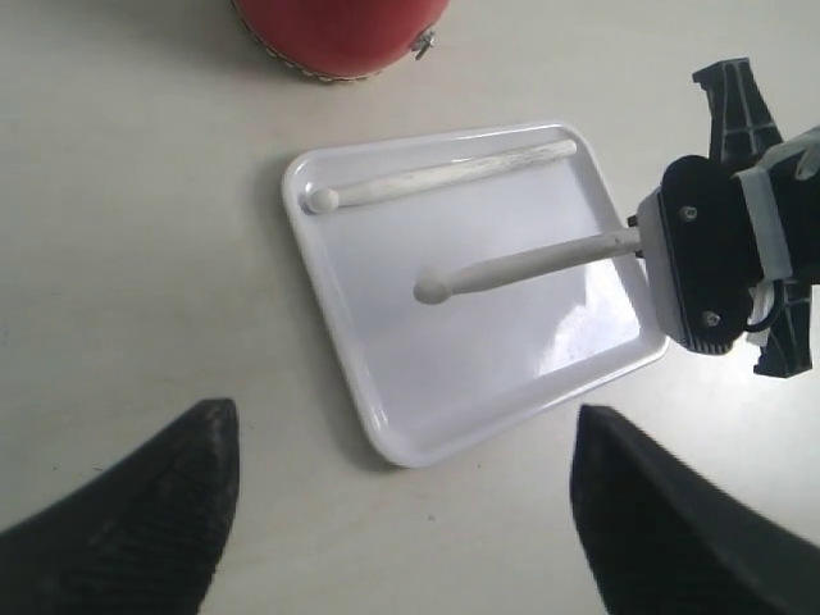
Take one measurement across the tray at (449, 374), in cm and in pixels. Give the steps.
Physical size ≈ 19.8 cm
Edge pixels: (425, 135), (528, 418)
Apparent size = √((528 - 425)² + (418 - 135)²) = 301 px
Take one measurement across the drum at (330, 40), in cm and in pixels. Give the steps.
Physical size ≈ 10.6 cm
Edge pixels: (259, 40), (432, 40)
Apparent size = 432 - 259 = 173 px
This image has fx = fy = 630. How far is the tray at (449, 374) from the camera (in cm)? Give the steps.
Distance from the camera = focal length · physical size / apparent size = 630 · 19.8 / 301 = 41.4 cm
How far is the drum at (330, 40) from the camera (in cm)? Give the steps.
Distance from the camera = focal length · physical size / apparent size = 630 · 10.6 / 173 = 38.6 cm
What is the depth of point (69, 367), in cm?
29.4
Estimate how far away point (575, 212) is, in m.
0.478
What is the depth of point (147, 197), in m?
0.336
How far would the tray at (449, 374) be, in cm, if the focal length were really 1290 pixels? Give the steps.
Distance from the camera = focal length · physical size / apparent size = 1290 · 19.8 / 301 = 84.9 cm
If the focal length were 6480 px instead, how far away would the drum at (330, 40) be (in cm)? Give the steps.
Distance from the camera = focal length · physical size / apparent size = 6480 · 10.6 / 173 = 397.0 cm
